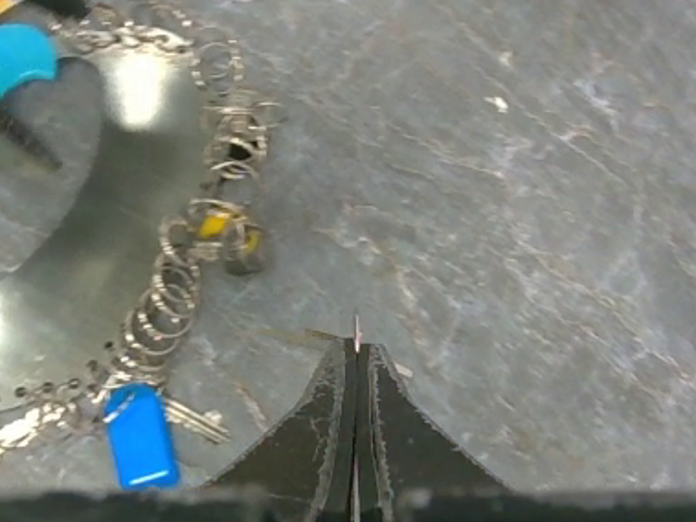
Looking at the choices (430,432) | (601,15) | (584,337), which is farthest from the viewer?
(601,15)

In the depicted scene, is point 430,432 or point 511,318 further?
point 511,318

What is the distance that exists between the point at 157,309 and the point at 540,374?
0.580 feet

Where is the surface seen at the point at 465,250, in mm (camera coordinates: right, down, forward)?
(55, -5, 337)

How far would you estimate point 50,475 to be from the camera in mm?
278

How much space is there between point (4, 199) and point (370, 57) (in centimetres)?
17.3

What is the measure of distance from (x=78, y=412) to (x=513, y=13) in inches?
11.02

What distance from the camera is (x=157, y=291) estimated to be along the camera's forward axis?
0.297 metres

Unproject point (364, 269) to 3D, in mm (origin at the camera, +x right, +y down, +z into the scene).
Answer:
(8, 4, 323)

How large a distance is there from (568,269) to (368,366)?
0.805ft

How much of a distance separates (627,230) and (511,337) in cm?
8.7

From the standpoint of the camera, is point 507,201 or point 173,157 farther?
point 507,201

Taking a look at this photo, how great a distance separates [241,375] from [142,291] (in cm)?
5.4

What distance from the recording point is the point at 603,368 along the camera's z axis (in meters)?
0.345

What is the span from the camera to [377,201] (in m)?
0.330

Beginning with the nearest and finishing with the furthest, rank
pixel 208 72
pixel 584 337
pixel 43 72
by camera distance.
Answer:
pixel 43 72
pixel 208 72
pixel 584 337

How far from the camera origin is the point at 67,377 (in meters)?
0.284

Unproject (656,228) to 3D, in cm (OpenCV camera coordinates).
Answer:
(16.0, -1.7, 36.6)

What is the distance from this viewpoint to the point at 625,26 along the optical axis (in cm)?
38.4

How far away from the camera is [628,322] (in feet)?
1.158

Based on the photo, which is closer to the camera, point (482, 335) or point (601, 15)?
point (482, 335)

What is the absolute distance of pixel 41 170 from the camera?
0.215m

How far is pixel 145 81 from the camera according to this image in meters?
0.312
